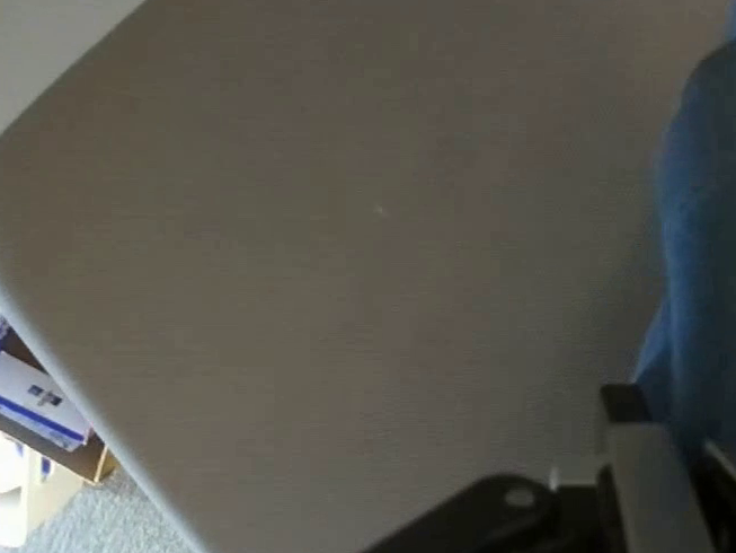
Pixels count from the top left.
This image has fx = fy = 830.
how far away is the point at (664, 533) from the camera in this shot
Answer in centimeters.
9.7 centimeters
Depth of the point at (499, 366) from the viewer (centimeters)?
33.4 centimeters
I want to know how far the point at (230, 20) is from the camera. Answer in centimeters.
34.7 centimeters
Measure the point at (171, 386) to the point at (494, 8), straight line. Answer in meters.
0.221 meters
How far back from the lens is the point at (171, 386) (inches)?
15.6 inches
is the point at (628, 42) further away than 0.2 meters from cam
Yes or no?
Yes
